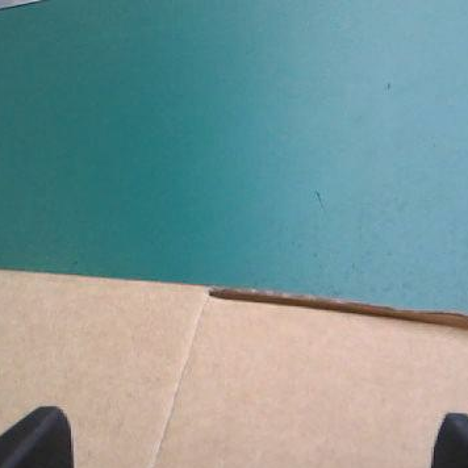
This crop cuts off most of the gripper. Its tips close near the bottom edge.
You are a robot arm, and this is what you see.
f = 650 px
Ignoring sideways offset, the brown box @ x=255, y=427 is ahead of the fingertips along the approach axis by 4.5 cm.
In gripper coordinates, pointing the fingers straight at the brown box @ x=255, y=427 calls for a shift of 0.2 cm to the right and 2.3 cm down.
